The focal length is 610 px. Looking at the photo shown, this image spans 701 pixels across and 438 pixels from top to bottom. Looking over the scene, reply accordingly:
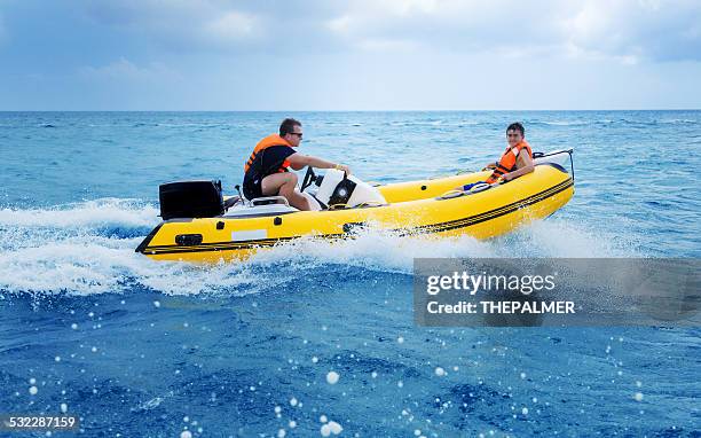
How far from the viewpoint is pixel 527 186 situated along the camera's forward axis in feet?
19.7

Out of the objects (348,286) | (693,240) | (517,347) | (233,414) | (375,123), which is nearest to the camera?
(233,414)

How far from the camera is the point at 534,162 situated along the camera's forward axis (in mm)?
6793

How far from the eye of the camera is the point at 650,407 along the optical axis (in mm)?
3156

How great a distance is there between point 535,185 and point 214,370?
3854mm

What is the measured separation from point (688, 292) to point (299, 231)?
10.7 feet

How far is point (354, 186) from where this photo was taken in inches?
233

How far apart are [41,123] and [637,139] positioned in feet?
153

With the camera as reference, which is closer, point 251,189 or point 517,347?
point 517,347

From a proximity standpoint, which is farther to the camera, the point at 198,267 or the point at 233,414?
the point at 198,267

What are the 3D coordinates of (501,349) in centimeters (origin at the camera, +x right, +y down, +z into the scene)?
(96, 83, 386)

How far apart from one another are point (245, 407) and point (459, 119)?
2285 inches

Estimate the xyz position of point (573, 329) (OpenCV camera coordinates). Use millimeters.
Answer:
(1536, 762, 4184)

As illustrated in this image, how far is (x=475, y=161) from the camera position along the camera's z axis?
1647 centimetres

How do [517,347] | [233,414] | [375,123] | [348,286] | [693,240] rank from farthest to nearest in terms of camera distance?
[375,123], [693,240], [348,286], [517,347], [233,414]

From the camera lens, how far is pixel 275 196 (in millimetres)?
5590

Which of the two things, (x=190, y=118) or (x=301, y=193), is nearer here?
(x=301, y=193)

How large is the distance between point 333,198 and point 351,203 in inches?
6.9

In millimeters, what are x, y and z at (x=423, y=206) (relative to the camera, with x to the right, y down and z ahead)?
(672, -111, 5605)

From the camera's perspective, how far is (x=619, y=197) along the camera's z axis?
9719 mm

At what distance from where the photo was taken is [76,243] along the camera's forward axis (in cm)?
618

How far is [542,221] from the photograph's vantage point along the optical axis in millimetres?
6355

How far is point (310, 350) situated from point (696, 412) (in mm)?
2163
